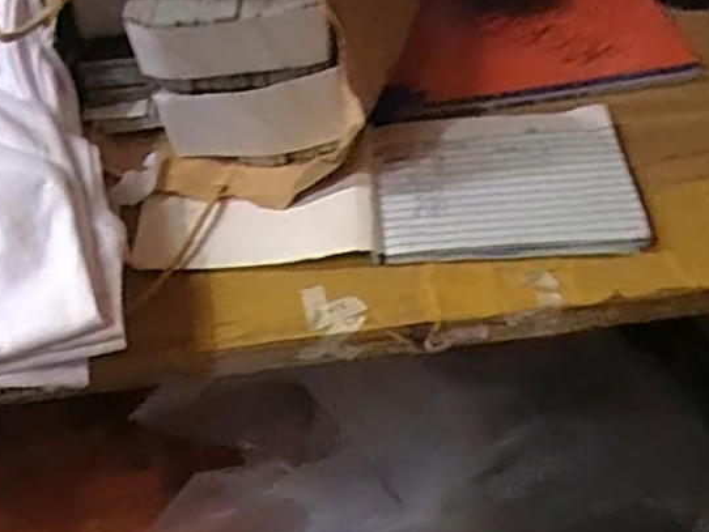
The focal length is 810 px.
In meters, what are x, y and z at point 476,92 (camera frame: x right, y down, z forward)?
(0.078, -0.112, 0.521)

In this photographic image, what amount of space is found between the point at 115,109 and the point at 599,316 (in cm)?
30.5

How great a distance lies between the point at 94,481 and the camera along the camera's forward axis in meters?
1.238

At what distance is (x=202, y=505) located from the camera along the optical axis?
94.3cm

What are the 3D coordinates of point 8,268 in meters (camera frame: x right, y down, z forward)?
(-0.159, 0.001, 0.366)

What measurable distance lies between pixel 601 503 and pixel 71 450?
79.7 cm

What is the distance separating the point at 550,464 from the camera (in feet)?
2.662

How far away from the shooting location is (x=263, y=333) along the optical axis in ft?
1.369

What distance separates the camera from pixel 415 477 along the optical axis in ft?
2.759

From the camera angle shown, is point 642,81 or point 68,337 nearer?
point 68,337

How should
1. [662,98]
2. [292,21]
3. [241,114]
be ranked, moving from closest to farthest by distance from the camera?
[292,21]
[241,114]
[662,98]

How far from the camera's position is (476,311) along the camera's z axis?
0.427m

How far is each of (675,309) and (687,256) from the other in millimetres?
29

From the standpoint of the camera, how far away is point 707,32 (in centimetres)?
54.9

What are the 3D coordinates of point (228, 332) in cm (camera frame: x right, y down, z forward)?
(-6.6, 3.5, 41.9)

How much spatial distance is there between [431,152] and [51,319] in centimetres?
23.9

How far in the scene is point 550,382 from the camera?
2.560ft

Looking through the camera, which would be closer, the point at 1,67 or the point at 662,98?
the point at 1,67

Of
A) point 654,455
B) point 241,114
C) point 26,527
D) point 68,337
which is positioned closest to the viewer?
point 68,337

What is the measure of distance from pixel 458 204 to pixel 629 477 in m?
0.483

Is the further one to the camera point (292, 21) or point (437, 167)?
point (437, 167)

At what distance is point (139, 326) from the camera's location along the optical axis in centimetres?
42.5

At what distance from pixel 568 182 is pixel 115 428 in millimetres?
949
